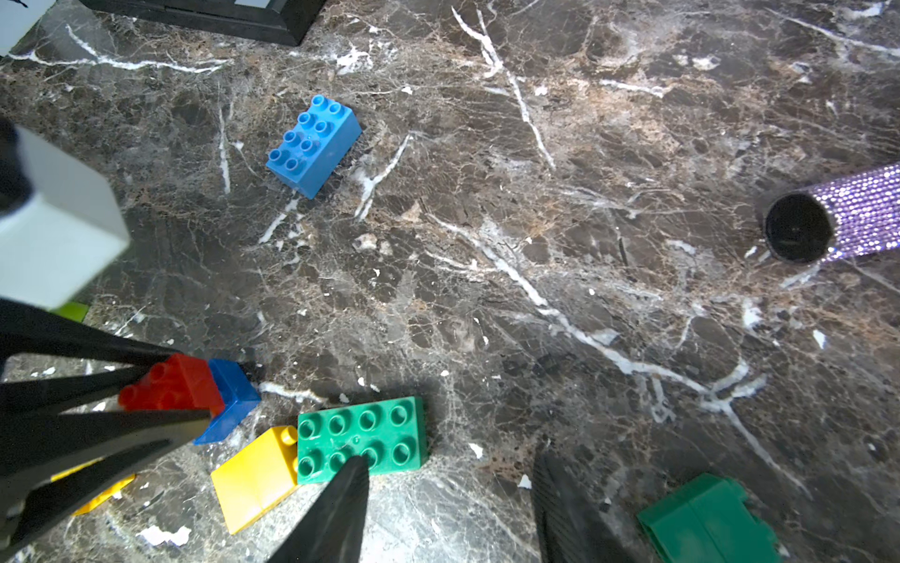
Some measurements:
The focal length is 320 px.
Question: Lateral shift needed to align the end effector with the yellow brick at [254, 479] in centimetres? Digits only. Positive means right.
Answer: -10.1

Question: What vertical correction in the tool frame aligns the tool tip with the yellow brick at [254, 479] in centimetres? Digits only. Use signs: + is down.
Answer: +7.0

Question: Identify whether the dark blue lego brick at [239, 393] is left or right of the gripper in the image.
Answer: left

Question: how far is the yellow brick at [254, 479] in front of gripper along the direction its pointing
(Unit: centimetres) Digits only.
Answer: 4.3

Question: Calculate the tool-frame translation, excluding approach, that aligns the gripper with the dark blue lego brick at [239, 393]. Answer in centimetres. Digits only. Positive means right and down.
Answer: -11.8, +4.2

